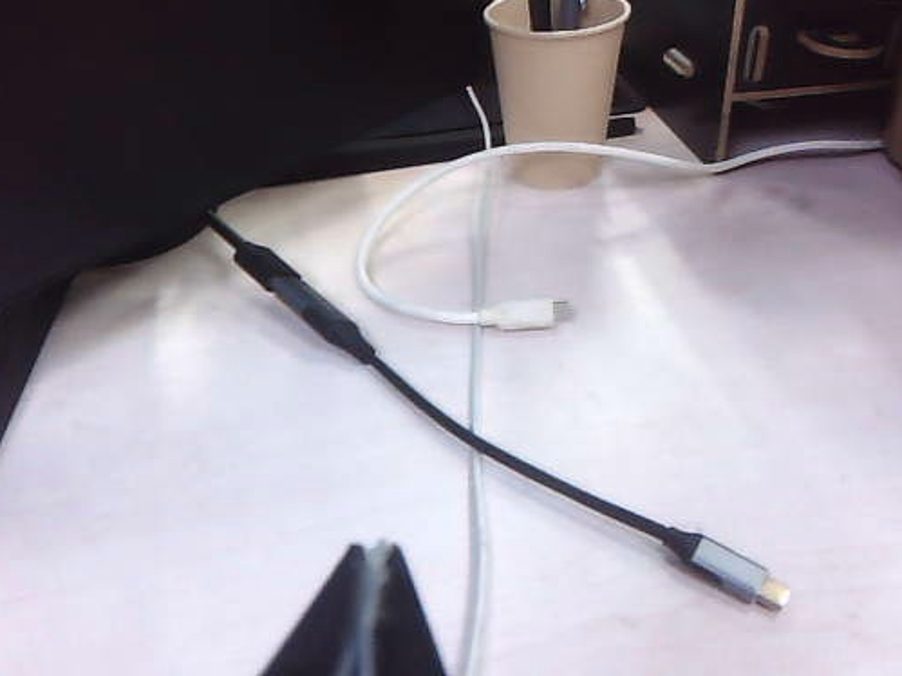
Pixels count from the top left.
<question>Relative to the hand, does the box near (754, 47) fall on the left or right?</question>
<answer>Right.</answer>
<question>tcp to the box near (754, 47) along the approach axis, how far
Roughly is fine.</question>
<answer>36 centimetres ahead.</answer>
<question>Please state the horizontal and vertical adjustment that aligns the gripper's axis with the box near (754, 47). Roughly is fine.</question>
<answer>Move 16 centimetres right and 4 centimetres down.</answer>
